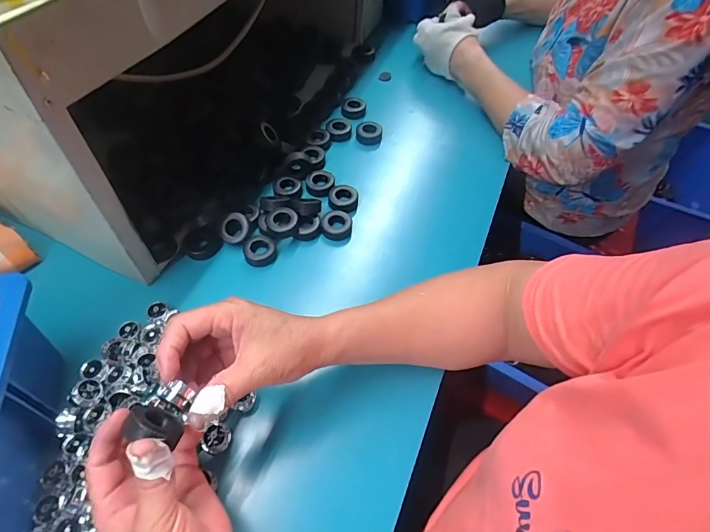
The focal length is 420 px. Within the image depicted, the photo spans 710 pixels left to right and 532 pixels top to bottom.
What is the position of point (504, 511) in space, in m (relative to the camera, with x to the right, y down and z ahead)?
(0.097, 0.162, 0.285)

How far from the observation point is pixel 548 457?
0.27m

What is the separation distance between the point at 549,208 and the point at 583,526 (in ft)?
2.14

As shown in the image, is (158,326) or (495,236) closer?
(158,326)

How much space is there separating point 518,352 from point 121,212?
395 millimetres

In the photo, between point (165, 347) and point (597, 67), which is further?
point (597, 67)

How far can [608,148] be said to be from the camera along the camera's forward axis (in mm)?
547

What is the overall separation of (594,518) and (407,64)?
72.1 cm

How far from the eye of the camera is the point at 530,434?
0.31 metres

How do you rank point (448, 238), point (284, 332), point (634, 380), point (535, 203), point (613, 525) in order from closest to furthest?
point (613, 525) → point (634, 380) → point (284, 332) → point (448, 238) → point (535, 203)

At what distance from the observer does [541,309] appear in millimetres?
337

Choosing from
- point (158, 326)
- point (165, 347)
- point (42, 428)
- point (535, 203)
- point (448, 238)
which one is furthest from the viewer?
point (535, 203)

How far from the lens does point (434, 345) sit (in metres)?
0.37

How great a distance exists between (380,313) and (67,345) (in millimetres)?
314

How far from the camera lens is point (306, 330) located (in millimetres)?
317

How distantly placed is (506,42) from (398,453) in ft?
2.75

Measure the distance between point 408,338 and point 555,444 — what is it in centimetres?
12.6

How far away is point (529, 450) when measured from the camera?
0.29m

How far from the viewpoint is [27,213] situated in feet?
1.54

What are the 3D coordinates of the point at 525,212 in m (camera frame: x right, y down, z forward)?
(0.319, -0.102, 0.822)

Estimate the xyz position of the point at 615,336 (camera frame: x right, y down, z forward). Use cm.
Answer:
(15.9, 4.4, 27.3)

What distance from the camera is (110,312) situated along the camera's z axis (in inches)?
16.77
